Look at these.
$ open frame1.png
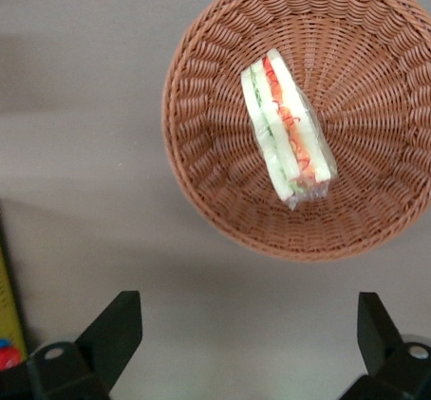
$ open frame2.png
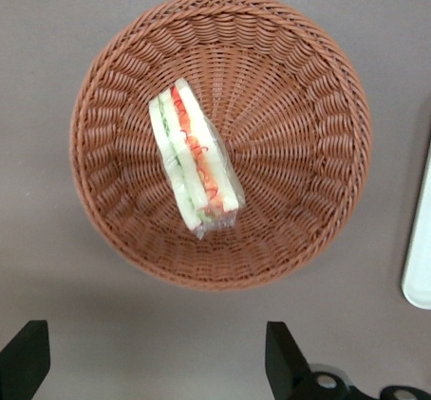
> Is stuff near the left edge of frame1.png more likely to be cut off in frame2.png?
yes
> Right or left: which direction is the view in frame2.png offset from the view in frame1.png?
right
